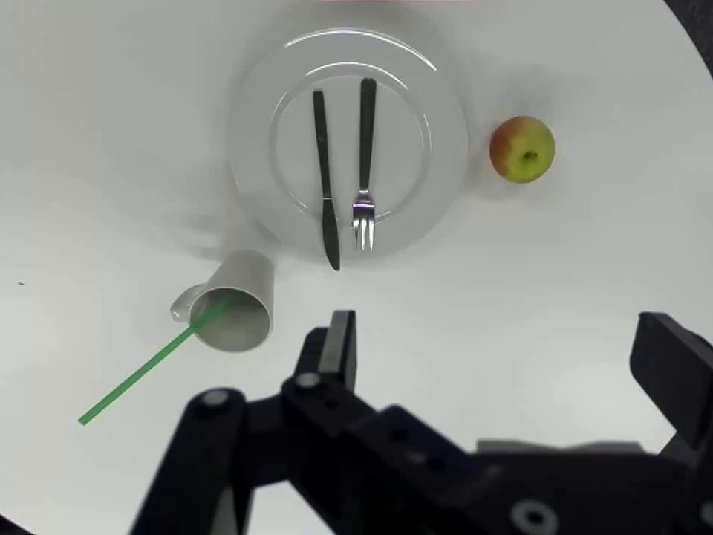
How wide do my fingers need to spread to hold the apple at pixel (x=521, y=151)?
Just about 6.8 cm.
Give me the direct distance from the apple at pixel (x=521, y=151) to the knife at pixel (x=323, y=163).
Roughly 21.2 cm.
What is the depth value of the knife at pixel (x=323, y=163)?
It's about 56.1 cm away.
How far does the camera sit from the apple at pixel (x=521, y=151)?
Roughly 51.9 cm.
